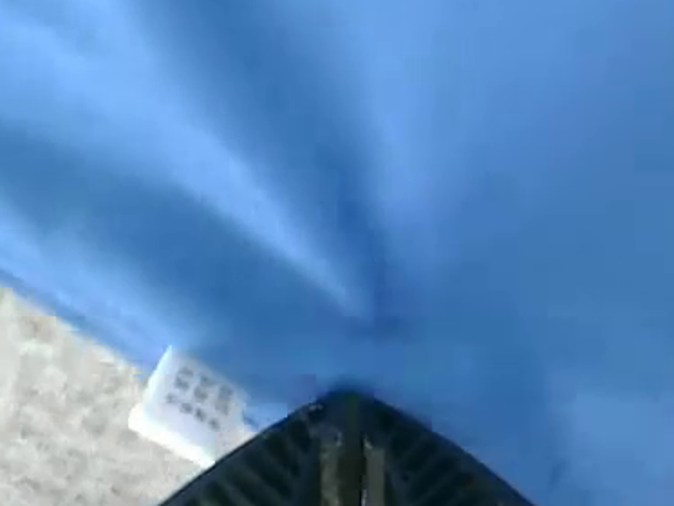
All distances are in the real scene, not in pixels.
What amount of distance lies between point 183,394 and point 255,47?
6.7cm

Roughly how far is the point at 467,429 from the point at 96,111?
7.8cm

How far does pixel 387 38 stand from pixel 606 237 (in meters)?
0.040

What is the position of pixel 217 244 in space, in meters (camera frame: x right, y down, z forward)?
(-0.018, -0.001, 0.129)

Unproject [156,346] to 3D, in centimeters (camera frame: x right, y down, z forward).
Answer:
(-3.3, 1.7, 15.4)

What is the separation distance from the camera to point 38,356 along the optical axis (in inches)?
6.86

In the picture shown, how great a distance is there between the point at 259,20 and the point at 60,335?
86 mm

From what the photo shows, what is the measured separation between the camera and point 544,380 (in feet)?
0.417

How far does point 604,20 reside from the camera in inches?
3.70

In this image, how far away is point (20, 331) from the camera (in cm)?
17.0

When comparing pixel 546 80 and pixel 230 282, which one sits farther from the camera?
pixel 230 282

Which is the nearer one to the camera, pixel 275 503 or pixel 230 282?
pixel 275 503

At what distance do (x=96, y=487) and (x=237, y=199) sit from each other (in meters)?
0.115

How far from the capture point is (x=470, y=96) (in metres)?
0.102

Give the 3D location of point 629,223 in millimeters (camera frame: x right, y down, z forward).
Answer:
(40, -4, 108)

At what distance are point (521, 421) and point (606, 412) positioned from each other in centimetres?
1.4

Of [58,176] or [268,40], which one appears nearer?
[268,40]

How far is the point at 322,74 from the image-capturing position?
108mm

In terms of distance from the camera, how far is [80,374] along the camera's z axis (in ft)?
0.571

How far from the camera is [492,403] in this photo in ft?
0.440

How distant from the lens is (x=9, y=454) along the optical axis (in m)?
0.207
